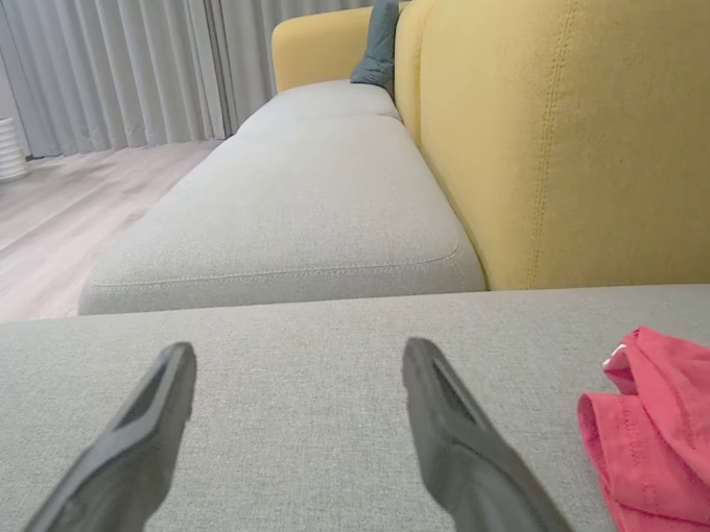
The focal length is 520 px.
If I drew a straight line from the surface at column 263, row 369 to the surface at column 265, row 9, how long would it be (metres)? Looks like 3.699 metres.
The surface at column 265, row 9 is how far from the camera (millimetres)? The depth is 3558 millimetres.
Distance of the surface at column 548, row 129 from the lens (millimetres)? Approximately 556 millimetres.
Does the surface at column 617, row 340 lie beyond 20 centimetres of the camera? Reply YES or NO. YES
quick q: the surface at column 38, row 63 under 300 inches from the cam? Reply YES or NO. YES
